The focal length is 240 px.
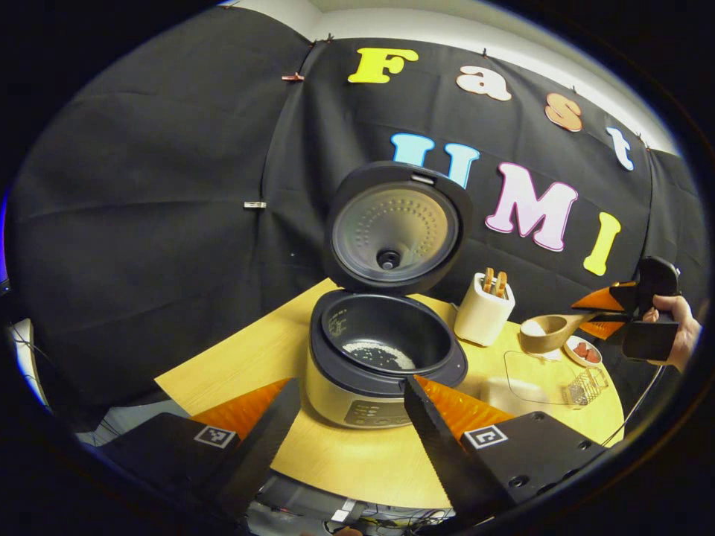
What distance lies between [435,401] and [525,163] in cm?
98.9

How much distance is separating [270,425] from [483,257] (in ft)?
2.98

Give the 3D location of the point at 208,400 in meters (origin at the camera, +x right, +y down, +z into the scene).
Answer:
(-0.244, 0.247, 0.276)

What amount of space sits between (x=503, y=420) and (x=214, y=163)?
0.98m

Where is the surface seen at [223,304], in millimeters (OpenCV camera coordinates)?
(-579, 176, 906)

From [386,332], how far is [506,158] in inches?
33.34

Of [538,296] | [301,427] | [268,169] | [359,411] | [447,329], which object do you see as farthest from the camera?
[268,169]

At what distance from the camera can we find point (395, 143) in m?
0.81

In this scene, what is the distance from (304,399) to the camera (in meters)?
0.34

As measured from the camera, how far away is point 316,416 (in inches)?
12.31

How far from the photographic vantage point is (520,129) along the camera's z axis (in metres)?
0.62

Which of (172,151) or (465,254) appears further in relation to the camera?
(465,254)

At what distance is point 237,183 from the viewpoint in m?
0.80

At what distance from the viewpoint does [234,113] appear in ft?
2.09

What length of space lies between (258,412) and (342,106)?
1140mm

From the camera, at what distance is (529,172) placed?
26.23 inches

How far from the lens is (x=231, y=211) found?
32.39 inches

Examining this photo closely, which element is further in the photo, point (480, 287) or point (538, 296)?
point (538, 296)

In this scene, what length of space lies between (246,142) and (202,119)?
0.24 metres

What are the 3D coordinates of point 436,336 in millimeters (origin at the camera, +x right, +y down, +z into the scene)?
(137, 135, 381)

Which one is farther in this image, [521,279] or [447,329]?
[521,279]

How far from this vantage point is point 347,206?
0.34 m

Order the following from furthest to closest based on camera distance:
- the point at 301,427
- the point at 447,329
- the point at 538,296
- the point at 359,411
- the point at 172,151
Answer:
the point at 538,296 > the point at 172,151 > the point at 447,329 > the point at 301,427 > the point at 359,411
